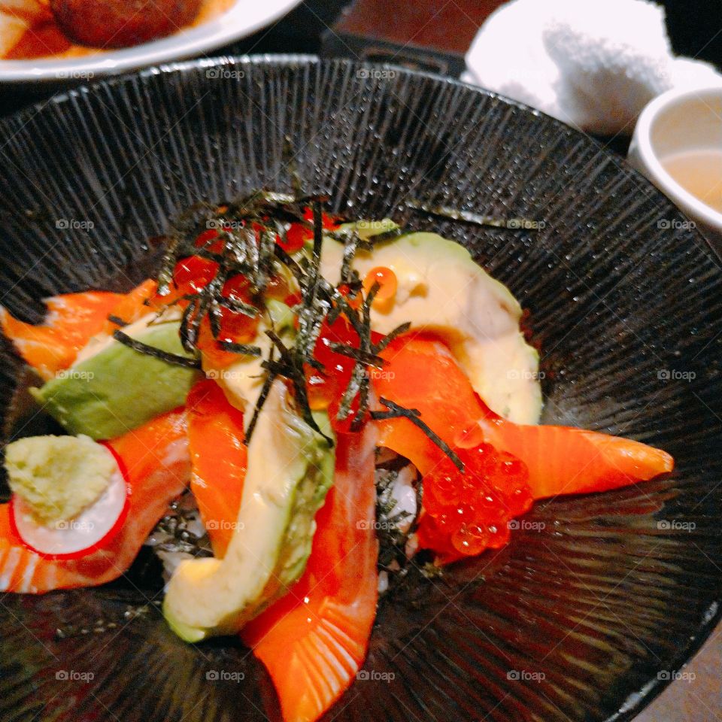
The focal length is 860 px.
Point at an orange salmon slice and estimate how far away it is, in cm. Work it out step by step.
Location: (477, 423)
Opposite edges: (376, 380), (665, 472)
Apparent span = √((665 − 376)² + (472 − 380)²) = 303 px
Physical span ≈ 8.1 cm
Depth = focal length × physical span ÷ apparent span = 860 × 8.1 ÷ 303 = 23.0 cm
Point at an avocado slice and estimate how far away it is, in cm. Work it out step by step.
Location: (258, 529)
Opposite edges: (192, 641), (319, 416)
Apparent span = √((319 − 192)² + (641 − 416)²) = 258 px
Physical span ≈ 6.0 cm
Depth = focal length × physical span ÷ apparent span = 860 × 6.0 ÷ 258 = 20.0 cm
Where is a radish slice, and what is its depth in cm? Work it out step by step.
Location: (77, 527)
Opposite edges: (21, 539), (128, 505)
Apparent span = √((128 − 21)² + (539 − 505)²) = 112 px
Physical span ≈ 2.8 cm
Depth = focal length × physical span ÷ apparent span = 860 × 2.8 ÷ 112 = 21.5 cm
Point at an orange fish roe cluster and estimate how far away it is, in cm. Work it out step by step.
Location: (472, 502)
Opposite edges: (429, 547), (514, 457)
Apparent span = √((514 − 429)² + (547 − 457)²) = 124 px
Physical span ≈ 3.2 cm
Depth = focal length × physical span ÷ apparent span = 860 × 3.2 ÷ 124 = 22.2 cm
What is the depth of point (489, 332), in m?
0.248
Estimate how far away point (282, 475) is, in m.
0.199
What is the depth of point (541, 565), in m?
0.216
